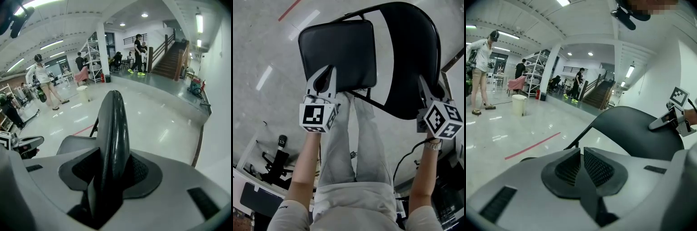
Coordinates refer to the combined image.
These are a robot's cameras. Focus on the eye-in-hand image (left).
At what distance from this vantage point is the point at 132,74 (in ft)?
8.699

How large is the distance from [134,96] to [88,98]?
48.20 inches

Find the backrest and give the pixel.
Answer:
(112,121)

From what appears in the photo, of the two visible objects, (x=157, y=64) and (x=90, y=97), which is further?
(x=157, y=64)

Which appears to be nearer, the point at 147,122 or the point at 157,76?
the point at 147,122

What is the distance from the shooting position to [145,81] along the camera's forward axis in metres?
1.863

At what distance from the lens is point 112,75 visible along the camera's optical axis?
267.2 centimetres

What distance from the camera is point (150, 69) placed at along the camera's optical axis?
9.447 ft

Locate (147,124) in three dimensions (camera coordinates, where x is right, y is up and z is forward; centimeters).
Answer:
(52.5, -15.2, 107.0)

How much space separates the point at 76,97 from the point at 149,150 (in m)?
2.337

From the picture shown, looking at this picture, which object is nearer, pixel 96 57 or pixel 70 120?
pixel 70 120

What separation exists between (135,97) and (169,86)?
1106 millimetres

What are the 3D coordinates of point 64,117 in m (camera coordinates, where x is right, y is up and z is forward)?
(-1.182, -0.038, 1.339)

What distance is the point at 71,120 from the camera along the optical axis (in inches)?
49.18

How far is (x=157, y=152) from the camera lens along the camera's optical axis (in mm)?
737

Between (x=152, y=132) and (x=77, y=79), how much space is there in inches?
134.23

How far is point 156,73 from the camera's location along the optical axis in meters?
2.795

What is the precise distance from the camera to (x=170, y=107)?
4.359 ft
